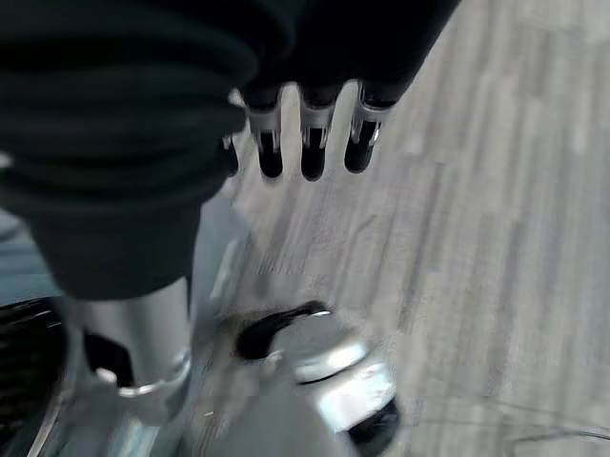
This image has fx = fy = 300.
(1) Along the viewing direction, how far away is the surface at <565, 79>? Give it in millimeters.
Solution: 713 millimeters.
(2) is the surface at <362, 367> closer than 100 millimeters to the camera
Solution: No.
(3) Which of these is closer to the viewer: the surface at <422, 81> or the surface at <414, 320>?
Solution: The surface at <414, 320>.
(4) How far does the surface at <145, 395> lie from the point of view of this shot? Give it in millimeters.
Solution: 101 millimeters.
(5) Can you estimate how far the surface at <362, 367> is from the surface at <145, 395>? Give it in millimeters.
Solution: 203 millimeters.
